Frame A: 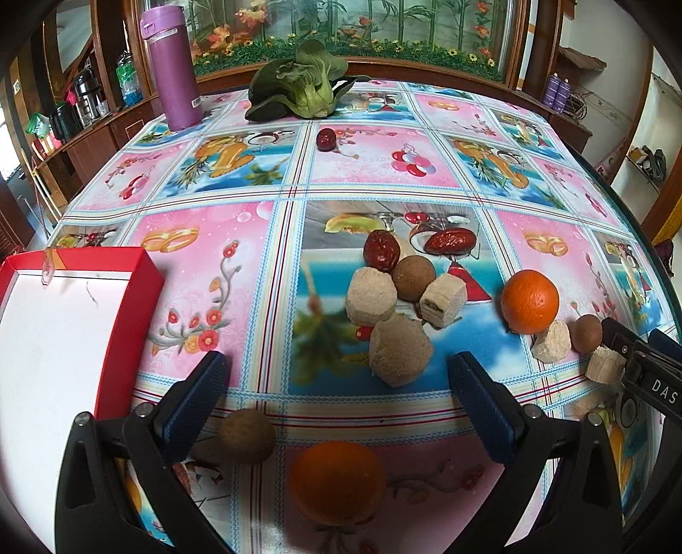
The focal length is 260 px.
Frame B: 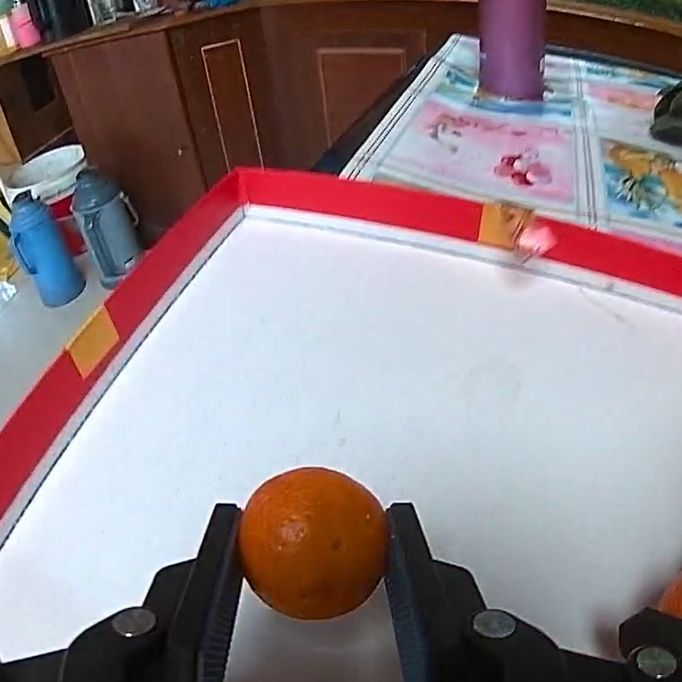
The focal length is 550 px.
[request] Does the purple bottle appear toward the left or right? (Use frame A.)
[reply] left
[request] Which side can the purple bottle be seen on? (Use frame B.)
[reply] right
